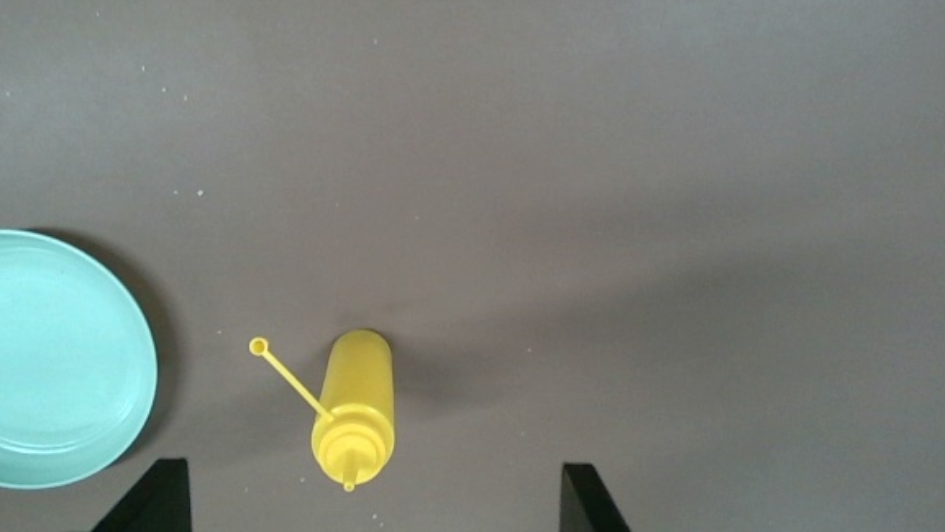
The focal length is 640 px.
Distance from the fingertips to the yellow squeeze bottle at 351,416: 201 millimeters.
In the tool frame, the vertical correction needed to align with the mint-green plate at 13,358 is 63 millimeters down.
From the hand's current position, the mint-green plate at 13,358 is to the left.
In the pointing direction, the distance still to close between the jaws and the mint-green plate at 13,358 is 313 millimeters.
